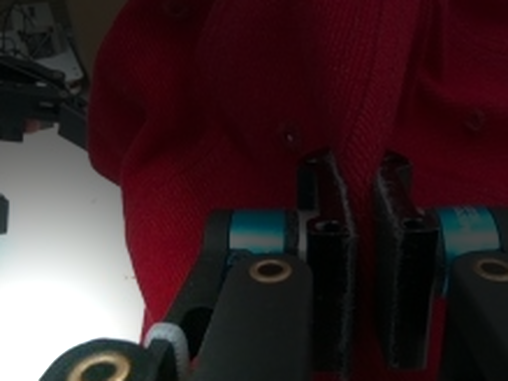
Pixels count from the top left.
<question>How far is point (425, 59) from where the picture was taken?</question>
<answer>14.0 centimeters</answer>
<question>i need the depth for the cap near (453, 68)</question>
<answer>14.5 centimeters</answer>
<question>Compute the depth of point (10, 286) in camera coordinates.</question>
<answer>35.7 centimeters</answer>
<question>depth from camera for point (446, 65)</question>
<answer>14.5 centimeters</answer>
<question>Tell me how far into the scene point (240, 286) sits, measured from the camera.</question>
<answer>6.7 centimeters</answer>
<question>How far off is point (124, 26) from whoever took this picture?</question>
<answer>16.5 centimeters</answer>
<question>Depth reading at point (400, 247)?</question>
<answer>7.6 centimeters</answer>
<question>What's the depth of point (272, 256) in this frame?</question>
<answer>7.4 centimeters</answer>
